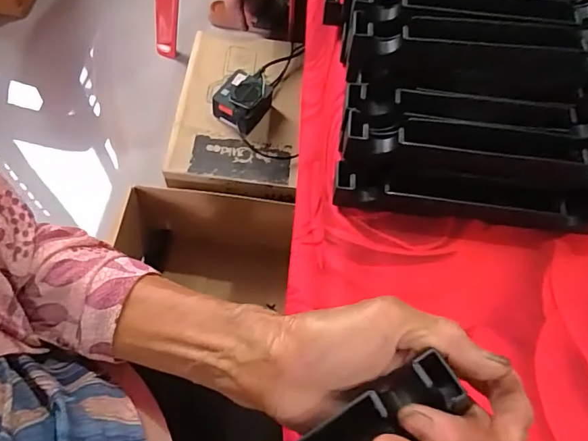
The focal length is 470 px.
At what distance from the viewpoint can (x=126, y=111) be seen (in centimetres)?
172.0

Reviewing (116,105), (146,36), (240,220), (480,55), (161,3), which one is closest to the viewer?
(480,55)

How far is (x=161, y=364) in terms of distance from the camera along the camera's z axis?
0.283m

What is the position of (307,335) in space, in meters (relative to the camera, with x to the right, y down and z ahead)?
(0.006, 0.058, 0.240)

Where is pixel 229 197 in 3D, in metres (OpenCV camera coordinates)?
(-0.102, -0.037, 0.732)

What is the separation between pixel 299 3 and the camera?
0.913 meters

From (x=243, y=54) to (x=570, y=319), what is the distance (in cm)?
70.6

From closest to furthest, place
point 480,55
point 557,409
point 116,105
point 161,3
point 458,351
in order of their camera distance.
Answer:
1. point 458,351
2. point 557,409
3. point 480,55
4. point 161,3
5. point 116,105

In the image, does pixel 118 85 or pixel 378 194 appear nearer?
pixel 378 194

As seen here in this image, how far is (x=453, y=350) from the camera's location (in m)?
0.230

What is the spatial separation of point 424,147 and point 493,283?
0.110 meters

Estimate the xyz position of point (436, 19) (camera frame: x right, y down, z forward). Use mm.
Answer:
(104, -147, 341)

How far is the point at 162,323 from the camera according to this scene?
0.276m

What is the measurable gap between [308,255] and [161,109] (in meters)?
1.417

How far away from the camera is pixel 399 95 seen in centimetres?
34.7

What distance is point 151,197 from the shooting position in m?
0.733

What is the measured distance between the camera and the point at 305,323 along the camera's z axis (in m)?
0.245

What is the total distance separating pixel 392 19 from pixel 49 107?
1.646 meters

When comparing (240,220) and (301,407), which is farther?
(240,220)

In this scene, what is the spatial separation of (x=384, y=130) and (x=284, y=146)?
0.429 meters

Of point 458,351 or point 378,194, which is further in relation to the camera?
point 378,194

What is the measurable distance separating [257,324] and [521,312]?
0.194 meters

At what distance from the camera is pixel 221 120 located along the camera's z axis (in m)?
0.775
